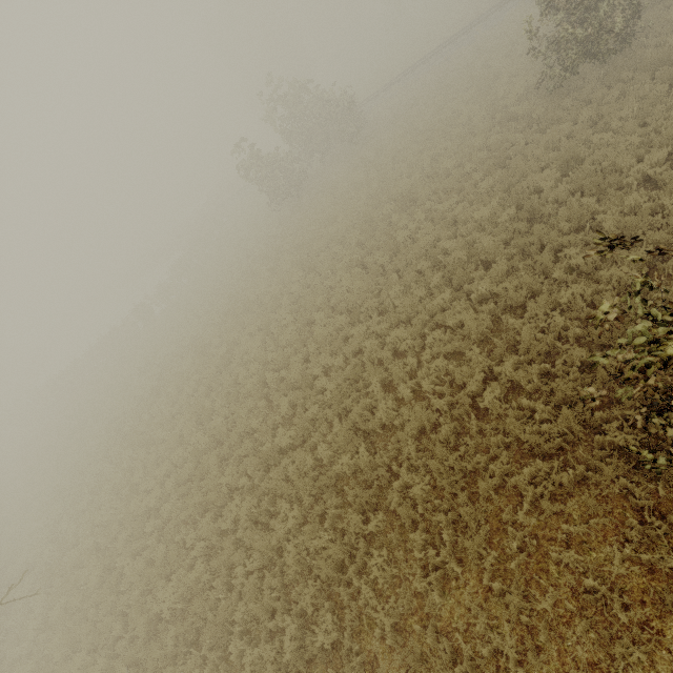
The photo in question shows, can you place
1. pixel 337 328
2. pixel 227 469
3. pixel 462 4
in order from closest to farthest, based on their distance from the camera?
pixel 227 469 → pixel 337 328 → pixel 462 4

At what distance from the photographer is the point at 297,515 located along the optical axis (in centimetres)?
839

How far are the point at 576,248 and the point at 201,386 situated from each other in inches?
595

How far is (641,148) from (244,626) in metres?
16.2

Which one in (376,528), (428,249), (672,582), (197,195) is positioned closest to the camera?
(672,582)

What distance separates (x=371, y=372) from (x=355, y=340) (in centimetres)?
188

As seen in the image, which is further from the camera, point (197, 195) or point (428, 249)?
point (197, 195)

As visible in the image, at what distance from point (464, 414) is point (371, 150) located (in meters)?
20.4

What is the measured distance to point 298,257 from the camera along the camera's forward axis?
63.6ft

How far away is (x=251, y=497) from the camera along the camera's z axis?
967 cm

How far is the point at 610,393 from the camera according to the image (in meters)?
6.31

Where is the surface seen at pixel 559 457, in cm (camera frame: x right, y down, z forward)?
(415, 226, 625)

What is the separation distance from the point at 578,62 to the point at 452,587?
16435mm

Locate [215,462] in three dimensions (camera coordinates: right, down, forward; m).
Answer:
(-4.21, 4.36, 11.67)

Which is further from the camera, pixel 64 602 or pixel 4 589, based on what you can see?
pixel 4 589

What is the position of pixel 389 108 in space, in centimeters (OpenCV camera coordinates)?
(450, -1927, 2848)

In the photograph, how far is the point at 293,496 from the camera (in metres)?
8.99

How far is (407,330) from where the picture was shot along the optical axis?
10.0m

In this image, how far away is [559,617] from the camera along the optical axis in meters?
5.02

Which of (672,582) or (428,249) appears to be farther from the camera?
(428,249)

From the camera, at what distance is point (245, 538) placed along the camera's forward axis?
29.3 feet
